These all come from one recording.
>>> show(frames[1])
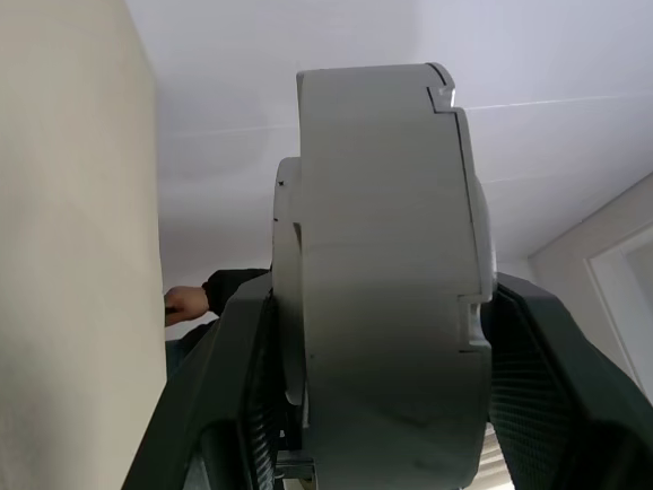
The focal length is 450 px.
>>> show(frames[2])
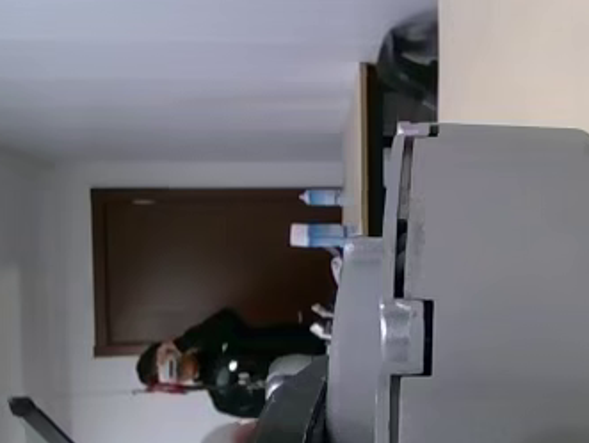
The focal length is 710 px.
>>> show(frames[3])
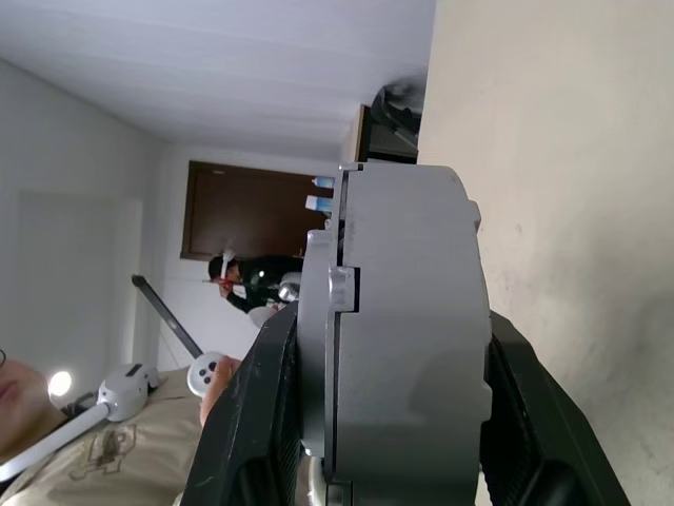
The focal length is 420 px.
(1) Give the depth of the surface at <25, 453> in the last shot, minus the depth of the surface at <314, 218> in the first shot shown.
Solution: 63.1 cm
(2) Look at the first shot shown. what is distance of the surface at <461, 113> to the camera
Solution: 8.8 cm
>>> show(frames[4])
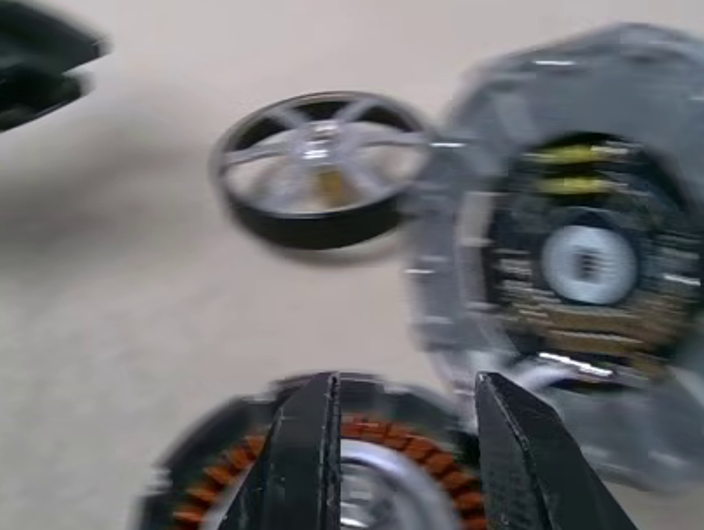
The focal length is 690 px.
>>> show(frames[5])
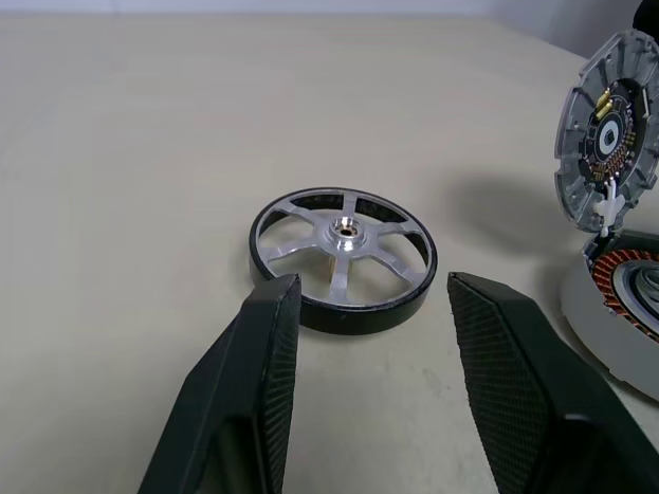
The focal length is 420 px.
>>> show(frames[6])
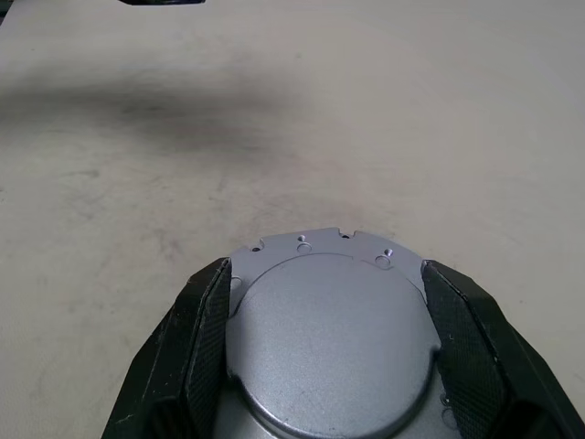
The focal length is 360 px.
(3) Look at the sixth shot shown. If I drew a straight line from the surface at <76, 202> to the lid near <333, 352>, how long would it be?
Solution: 15.2 cm
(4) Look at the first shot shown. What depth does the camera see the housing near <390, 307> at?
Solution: 7.1 cm
